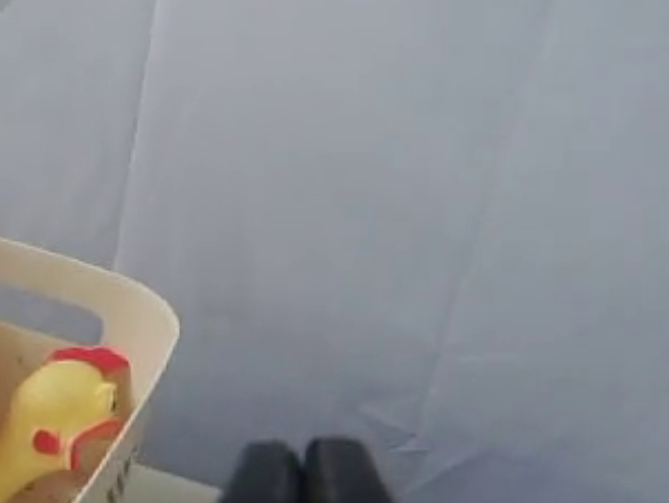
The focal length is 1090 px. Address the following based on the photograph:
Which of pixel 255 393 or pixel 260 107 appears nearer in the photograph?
pixel 260 107

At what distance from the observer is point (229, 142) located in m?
0.730

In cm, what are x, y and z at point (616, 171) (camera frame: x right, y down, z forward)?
(17.7, -5.0, 69.1)

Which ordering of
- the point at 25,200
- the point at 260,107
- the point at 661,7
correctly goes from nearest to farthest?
the point at 661,7 < the point at 260,107 < the point at 25,200

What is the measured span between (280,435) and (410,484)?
10.4 cm

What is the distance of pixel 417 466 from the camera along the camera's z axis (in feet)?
2.661

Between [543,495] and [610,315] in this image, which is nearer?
[610,315]

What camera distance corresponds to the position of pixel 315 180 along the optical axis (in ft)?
2.395

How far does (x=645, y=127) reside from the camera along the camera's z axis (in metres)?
0.677

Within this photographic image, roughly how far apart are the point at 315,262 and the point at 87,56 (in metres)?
0.208

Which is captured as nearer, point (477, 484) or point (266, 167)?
point (266, 167)

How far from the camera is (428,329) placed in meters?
0.761

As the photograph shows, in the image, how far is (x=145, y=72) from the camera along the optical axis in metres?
0.721

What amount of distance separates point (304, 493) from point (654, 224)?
2.086 feet

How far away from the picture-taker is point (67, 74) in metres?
0.732

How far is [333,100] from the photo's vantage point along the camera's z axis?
27.72 inches

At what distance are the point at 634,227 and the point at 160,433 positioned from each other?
1.267ft

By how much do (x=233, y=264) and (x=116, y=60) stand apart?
162 millimetres

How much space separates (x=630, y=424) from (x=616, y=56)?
26.0cm

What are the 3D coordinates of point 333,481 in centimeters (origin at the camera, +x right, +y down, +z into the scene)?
(0.0, 2.2, 10.4)

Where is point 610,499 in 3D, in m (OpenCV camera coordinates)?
(0.196, 0.177, 0.792)

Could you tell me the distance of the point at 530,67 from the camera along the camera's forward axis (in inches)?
26.50

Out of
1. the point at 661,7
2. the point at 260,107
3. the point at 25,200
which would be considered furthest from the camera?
the point at 25,200
